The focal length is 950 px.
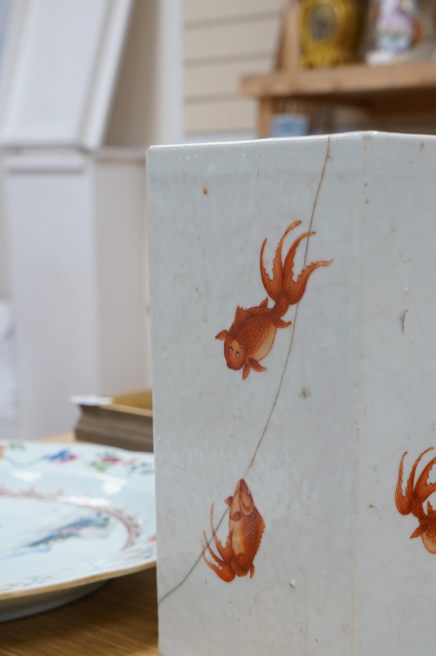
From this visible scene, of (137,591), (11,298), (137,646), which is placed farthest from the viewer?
(11,298)

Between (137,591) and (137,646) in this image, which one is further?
(137,591)

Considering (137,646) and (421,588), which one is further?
(137,646)

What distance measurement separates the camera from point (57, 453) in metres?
0.75

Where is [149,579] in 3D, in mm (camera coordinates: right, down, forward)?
(-46, 167, 624)

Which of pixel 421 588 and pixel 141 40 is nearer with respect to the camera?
pixel 421 588

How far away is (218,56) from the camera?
2979 mm

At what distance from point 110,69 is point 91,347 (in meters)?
0.82

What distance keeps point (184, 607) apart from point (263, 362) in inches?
5.4

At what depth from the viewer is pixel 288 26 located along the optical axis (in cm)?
237

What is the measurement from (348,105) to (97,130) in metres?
0.74

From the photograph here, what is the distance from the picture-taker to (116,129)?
329 cm

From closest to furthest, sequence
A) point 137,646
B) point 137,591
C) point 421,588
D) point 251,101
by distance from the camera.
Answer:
1. point 421,588
2. point 137,646
3. point 137,591
4. point 251,101

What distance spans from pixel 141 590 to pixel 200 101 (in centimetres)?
259

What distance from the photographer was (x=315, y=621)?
371mm

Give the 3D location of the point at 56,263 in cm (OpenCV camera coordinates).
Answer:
(-50, -19, 303)

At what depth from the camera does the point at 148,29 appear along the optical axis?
10.5 ft

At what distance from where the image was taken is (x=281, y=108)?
251cm

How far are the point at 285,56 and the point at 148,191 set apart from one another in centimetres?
207

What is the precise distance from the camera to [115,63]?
2941mm

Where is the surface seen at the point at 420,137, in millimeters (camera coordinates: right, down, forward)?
(71, -67, 342)

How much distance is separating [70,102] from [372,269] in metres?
2.73

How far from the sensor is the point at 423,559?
37 cm
